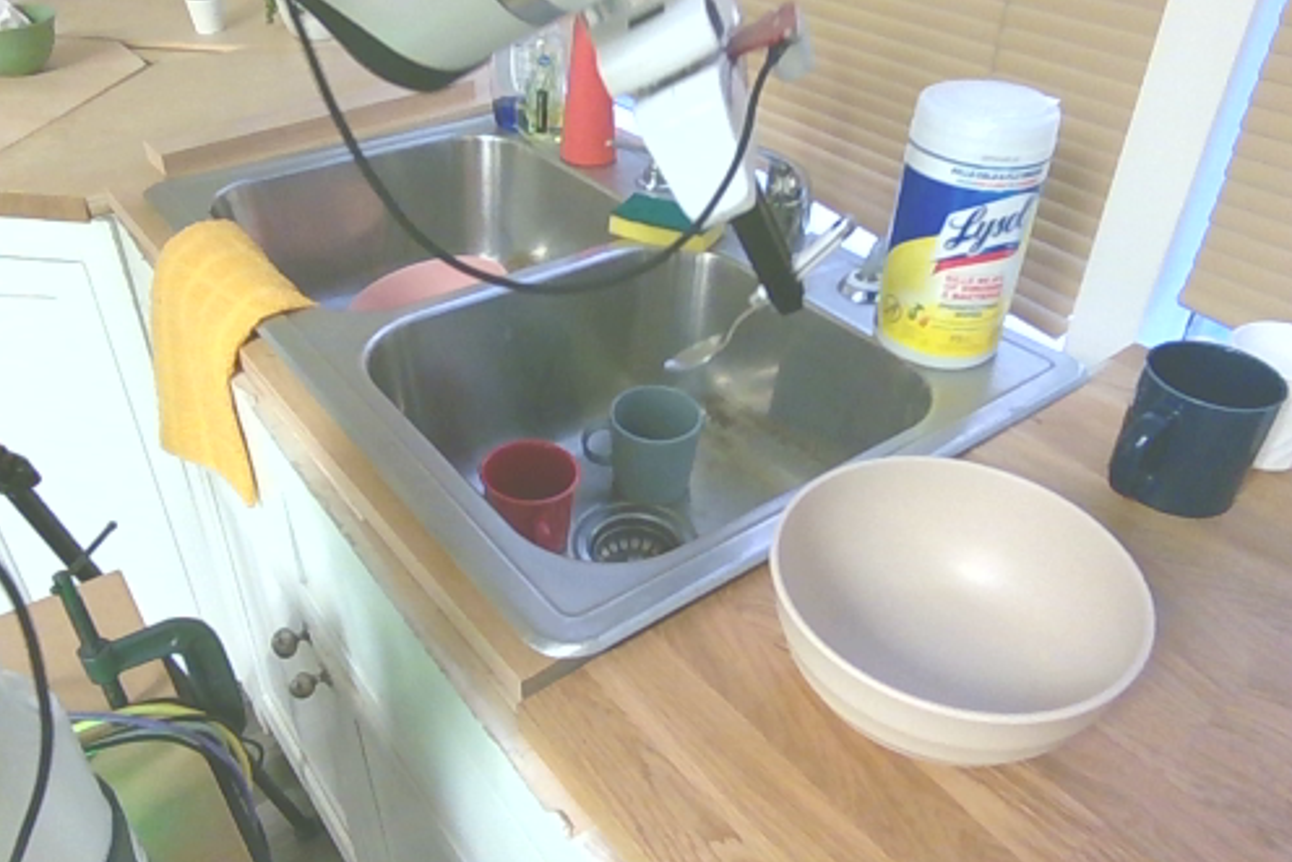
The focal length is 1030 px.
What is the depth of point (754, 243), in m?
0.641
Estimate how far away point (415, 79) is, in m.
0.542
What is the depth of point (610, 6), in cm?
56.1
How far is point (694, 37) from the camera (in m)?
0.519
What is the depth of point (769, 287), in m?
0.661
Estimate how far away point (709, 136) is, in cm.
53.2
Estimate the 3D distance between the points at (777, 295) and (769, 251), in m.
0.034
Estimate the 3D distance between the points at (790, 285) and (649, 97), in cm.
17.5
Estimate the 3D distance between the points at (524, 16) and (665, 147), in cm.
9.7
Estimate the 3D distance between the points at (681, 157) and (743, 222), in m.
0.106
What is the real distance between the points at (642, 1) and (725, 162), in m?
0.102
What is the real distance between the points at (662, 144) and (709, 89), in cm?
3.6
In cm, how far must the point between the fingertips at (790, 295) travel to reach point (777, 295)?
1.4
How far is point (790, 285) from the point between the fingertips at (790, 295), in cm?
1.6
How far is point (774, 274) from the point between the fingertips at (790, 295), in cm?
2.6
